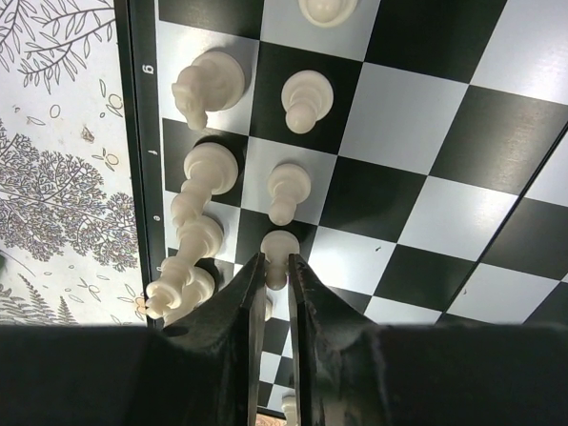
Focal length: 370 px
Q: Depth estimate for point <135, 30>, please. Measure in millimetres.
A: 115 millimetres
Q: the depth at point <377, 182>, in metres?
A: 0.133 metres
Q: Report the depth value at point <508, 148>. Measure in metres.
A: 0.118 metres
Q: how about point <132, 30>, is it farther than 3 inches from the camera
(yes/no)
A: yes
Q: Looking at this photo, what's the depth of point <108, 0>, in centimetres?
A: 12.7 centimetres
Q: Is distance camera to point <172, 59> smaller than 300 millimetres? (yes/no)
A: yes
